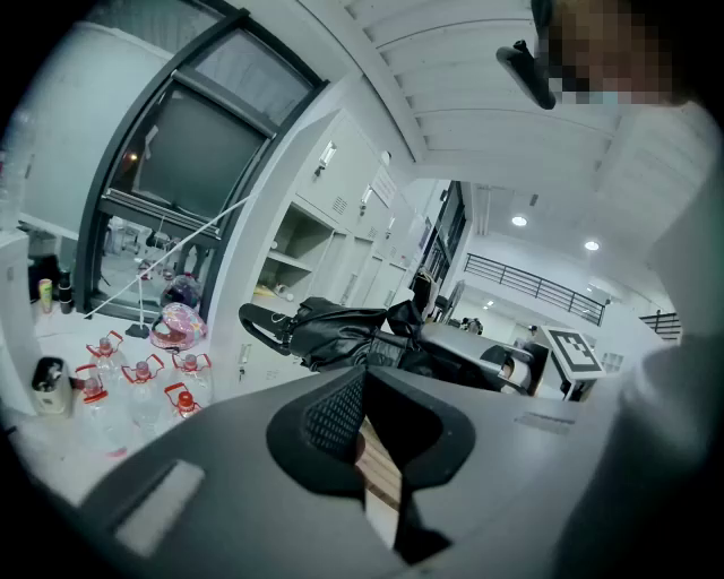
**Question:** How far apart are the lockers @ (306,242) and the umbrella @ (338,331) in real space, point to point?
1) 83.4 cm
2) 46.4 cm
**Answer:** 1) 83.4 cm

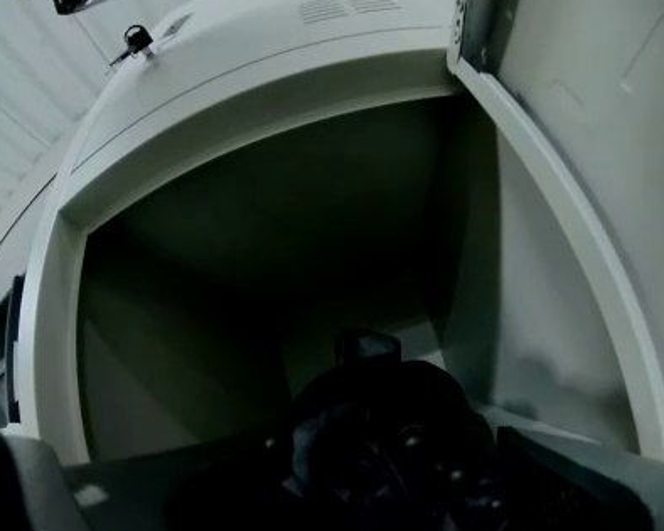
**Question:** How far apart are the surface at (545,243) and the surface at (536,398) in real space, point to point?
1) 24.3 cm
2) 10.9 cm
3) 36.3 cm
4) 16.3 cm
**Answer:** 2) 10.9 cm

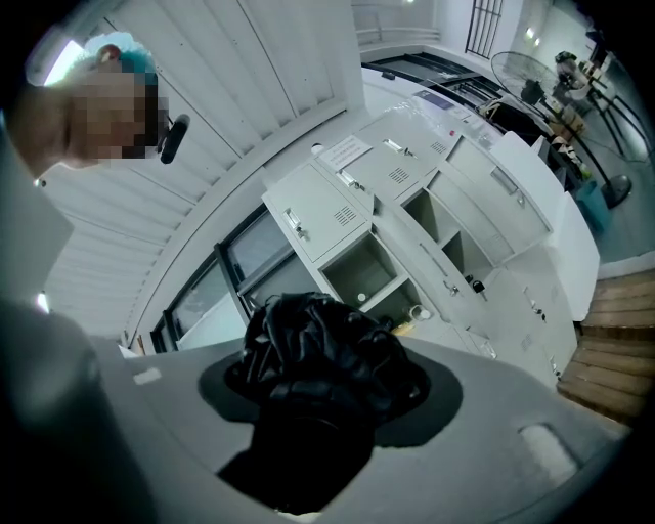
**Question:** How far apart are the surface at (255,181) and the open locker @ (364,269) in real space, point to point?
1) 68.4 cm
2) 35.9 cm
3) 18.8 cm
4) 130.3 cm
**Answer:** 4) 130.3 cm

